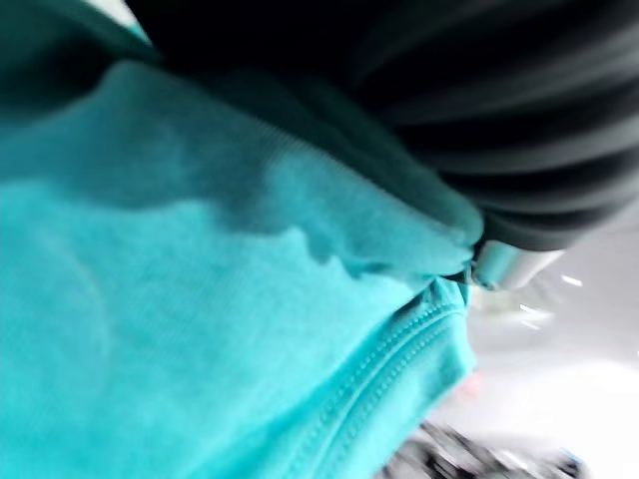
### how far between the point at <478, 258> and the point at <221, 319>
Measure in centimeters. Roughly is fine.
9 centimeters

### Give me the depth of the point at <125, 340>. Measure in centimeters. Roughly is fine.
7 centimeters

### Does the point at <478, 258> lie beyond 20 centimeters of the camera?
no

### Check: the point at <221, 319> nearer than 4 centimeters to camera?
no

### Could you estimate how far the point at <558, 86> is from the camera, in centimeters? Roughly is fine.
7 centimeters

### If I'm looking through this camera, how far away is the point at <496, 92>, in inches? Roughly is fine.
3 inches

